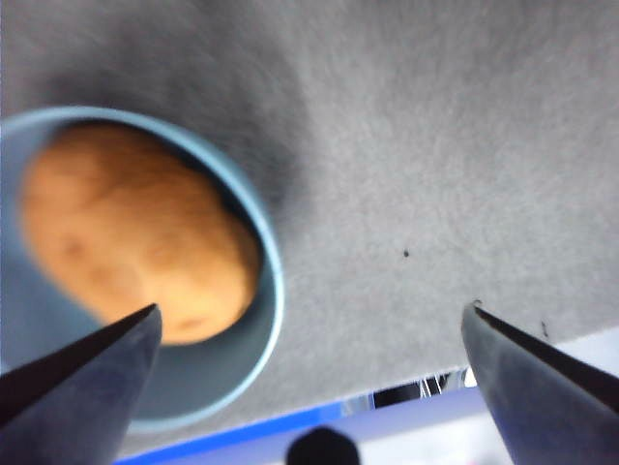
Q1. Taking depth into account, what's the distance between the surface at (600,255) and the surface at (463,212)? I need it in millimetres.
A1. about 66 mm

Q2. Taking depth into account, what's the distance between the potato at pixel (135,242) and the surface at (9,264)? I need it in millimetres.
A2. about 72 mm

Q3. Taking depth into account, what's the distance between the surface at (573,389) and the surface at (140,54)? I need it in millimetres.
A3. about 180 mm

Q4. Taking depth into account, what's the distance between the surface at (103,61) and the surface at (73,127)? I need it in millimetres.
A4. about 48 mm

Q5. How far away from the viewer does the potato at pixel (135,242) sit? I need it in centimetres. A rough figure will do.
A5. about 14 cm

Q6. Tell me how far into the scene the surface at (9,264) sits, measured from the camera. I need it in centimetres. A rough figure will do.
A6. about 17 cm

